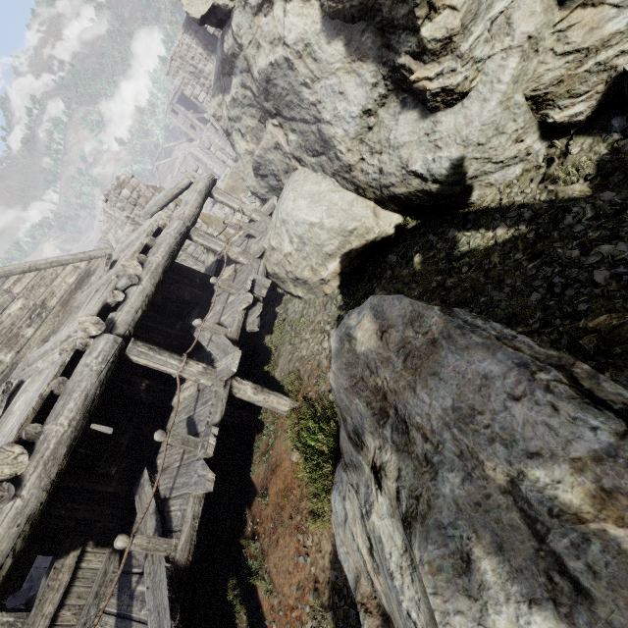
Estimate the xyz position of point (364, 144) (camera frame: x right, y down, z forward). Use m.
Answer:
(1.06, -3.56, 6.60)

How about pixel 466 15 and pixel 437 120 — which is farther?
pixel 437 120

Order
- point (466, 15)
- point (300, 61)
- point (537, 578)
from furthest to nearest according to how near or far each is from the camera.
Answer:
point (300, 61) → point (466, 15) → point (537, 578)

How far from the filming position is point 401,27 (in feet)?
15.5

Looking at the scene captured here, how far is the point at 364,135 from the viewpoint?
649cm

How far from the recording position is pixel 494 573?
1381mm

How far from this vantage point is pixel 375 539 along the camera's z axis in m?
2.48

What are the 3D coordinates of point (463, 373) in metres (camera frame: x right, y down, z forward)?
(0.94, 0.37, 1.97)

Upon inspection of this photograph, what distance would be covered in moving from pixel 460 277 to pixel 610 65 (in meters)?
3.26

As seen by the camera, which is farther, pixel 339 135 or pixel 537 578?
pixel 339 135

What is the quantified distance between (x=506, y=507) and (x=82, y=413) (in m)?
5.82

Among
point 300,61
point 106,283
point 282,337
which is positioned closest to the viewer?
point 300,61

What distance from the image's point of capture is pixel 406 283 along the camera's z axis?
6531mm

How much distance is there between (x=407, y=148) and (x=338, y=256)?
2816 millimetres

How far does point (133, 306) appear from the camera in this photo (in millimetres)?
6535

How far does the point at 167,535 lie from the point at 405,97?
8417mm

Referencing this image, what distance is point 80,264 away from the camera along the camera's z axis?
8609mm

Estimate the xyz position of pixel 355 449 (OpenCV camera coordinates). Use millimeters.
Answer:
(373, 1216, 2811)

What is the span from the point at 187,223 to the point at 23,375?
5.06 metres

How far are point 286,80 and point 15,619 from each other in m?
11.0

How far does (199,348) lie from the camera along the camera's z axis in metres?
8.83

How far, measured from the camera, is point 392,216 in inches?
286
